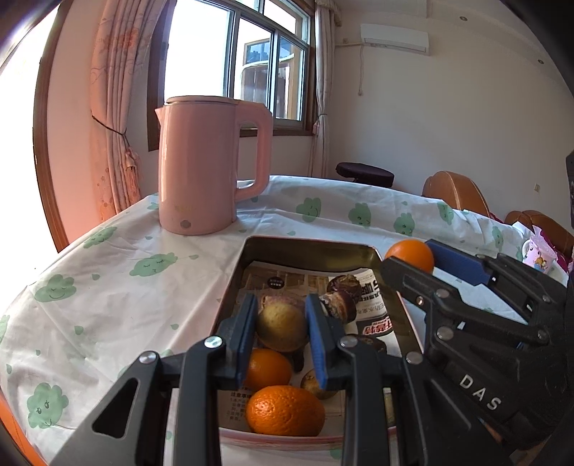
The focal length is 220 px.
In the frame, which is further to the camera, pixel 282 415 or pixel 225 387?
pixel 282 415

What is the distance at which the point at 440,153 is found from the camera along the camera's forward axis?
1.813 metres

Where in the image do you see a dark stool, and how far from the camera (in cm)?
(364, 170), 191.9 cm

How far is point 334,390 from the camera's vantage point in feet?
0.221

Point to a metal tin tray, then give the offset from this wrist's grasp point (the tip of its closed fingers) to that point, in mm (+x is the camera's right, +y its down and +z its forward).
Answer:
(309, 247), offset (33, -32, 121)

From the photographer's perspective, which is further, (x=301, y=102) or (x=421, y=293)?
(x=301, y=102)

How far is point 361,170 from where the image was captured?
6.283 ft

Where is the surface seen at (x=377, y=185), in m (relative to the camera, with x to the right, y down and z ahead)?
(0.929, -0.574, 1.908)

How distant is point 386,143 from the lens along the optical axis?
209.1 cm

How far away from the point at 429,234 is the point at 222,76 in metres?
1.481

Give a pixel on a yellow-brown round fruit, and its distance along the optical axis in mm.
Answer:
(280, 328), 101 mm

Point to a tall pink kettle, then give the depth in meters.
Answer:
(201, 169), 0.296 meters

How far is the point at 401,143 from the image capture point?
2.004 m

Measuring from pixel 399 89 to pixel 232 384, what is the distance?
2.769 meters

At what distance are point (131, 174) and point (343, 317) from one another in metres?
0.875

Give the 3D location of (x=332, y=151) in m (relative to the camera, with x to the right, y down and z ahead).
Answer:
(0.620, -1.126, 2.401)

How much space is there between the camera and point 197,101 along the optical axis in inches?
9.45

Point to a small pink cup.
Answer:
(538, 255)

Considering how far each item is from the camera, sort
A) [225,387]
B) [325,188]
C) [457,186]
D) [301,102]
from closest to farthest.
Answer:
[225,387] < [325,188] < [457,186] < [301,102]

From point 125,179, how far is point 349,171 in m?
1.833

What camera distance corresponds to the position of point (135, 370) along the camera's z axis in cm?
5.6

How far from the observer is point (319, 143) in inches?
85.04
